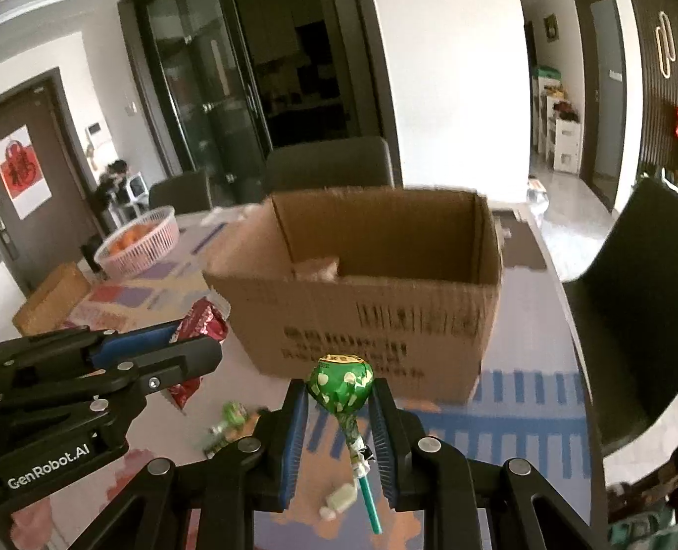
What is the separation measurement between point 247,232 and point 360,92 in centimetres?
136.0

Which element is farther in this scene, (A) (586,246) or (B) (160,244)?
(A) (586,246)

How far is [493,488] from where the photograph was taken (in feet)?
0.190

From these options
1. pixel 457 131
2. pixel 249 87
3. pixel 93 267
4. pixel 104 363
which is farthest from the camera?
pixel 249 87

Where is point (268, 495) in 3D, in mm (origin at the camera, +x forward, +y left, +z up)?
(58, 17, -53)

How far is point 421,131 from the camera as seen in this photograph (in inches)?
46.82

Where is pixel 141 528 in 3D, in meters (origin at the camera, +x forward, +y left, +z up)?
(0.038, 0.043, -0.053)

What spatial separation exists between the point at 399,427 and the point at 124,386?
8.9cm

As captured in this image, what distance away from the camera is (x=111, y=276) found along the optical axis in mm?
616

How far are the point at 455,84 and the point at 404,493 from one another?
1.350 meters

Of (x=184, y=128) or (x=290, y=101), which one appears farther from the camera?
(x=290, y=101)

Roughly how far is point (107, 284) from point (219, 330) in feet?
2.393

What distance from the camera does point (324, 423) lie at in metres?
0.265

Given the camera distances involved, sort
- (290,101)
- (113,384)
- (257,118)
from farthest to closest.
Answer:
(290,101) > (257,118) > (113,384)

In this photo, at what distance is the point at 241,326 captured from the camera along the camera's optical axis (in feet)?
0.872

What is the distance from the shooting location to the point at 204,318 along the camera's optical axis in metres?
0.131

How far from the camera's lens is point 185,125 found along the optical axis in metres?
1.657

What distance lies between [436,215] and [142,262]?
0.645 metres

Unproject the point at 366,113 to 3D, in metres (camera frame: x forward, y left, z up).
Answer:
(1.382, -0.139, 0.816)

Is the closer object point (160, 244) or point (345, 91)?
point (160, 244)

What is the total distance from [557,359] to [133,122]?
7.964 ft

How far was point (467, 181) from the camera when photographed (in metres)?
1.254

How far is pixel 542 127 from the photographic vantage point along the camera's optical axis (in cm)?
277.8
